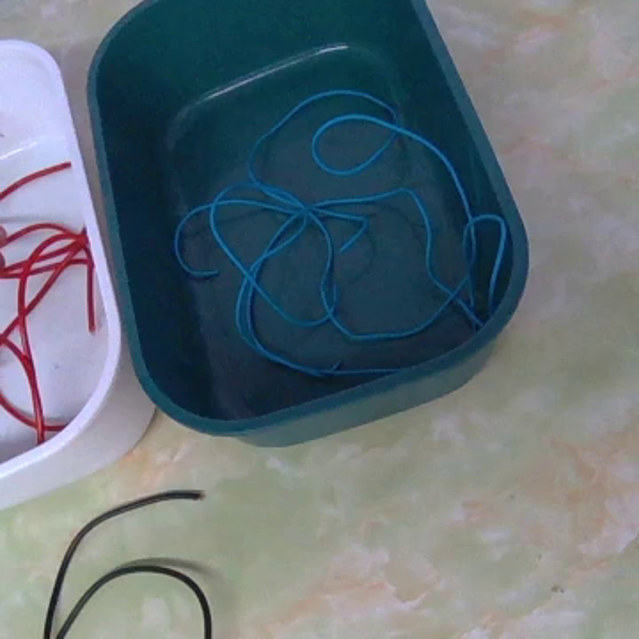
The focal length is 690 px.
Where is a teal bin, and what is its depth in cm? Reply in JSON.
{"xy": [196, 71], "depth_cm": 38.0}
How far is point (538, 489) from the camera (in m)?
0.296
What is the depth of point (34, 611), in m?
0.333
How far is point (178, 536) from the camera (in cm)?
32.8
